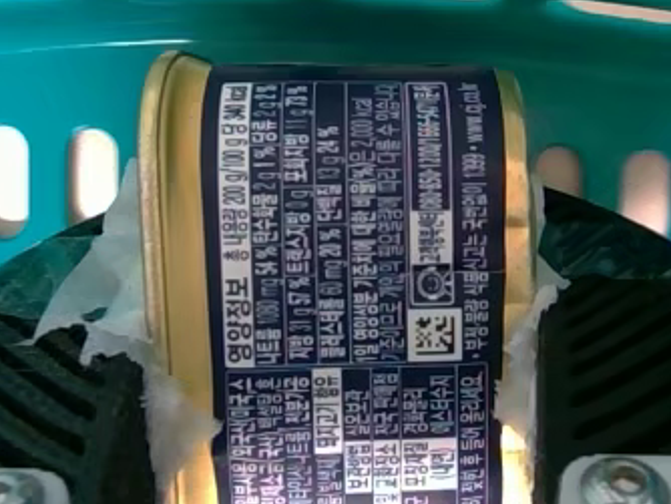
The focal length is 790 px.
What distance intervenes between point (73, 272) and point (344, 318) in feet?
0.119

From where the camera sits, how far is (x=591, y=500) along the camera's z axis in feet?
0.217

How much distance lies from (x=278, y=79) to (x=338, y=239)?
0.022m

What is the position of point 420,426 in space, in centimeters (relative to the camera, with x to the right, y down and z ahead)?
(1.1, 2.3, 10.3)

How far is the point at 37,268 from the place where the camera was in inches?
4.25

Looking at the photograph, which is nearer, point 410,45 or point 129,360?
point 129,360

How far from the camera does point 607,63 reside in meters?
0.140

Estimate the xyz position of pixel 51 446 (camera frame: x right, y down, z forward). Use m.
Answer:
(-0.029, 0.020, 0.084)

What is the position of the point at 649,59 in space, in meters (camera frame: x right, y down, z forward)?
(0.058, -0.035, 0.137)

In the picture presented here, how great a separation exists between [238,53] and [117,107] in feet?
0.082

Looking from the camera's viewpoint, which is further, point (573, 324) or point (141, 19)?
point (141, 19)

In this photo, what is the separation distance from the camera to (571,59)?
14.0cm

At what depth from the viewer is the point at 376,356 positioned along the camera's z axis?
0.102 m

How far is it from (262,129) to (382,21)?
49 mm

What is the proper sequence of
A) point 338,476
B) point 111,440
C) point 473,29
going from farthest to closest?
point 473,29, point 338,476, point 111,440

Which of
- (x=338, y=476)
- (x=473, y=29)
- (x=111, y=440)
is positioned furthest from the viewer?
(x=473, y=29)

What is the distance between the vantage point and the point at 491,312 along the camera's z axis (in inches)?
3.97

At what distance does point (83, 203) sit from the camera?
155mm

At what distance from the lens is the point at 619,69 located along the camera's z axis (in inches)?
5.56

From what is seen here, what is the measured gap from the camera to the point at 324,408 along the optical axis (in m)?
0.103

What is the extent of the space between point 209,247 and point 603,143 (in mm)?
82

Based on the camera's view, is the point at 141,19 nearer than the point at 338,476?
No
